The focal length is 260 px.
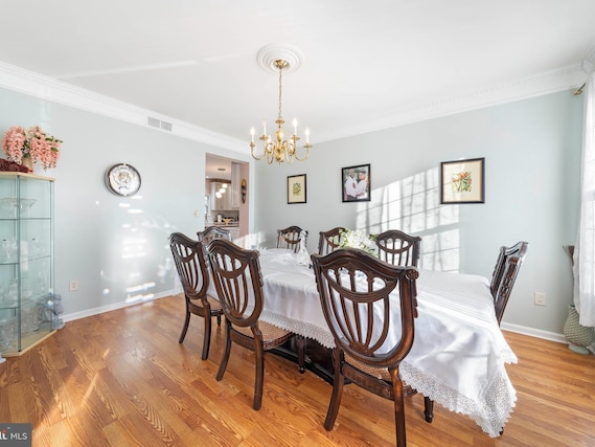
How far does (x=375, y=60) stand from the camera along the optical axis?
2285 millimetres

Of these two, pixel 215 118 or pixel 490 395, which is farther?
pixel 215 118

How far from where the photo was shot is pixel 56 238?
280 centimetres

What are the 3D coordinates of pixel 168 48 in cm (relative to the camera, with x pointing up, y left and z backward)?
(144, 106, -213)

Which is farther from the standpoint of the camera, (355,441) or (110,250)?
(110,250)

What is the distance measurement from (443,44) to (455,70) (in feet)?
1.64

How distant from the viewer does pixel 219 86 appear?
274 centimetres

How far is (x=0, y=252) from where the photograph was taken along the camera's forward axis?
2325 millimetres

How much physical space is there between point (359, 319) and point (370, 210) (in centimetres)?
258

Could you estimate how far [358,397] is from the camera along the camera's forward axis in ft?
5.71

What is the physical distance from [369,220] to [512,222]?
5.02 feet

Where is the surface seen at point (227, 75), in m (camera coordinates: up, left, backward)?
(1.44, 0.68, -2.53)

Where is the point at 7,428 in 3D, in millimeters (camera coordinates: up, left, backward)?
(-1115, 1578, -1395)

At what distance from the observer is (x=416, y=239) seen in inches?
102

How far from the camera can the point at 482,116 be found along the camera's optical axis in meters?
2.86

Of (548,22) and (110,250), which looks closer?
(548,22)

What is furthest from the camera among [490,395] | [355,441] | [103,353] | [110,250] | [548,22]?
[110,250]

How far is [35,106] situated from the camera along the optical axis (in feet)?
8.60

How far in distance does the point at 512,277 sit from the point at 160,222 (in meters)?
3.84

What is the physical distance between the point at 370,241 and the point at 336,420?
122 centimetres

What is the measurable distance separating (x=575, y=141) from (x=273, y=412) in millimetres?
3420

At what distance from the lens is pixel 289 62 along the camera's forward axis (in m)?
2.26

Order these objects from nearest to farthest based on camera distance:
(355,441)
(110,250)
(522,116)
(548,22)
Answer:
1. (355,441)
2. (548,22)
3. (522,116)
4. (110,250)
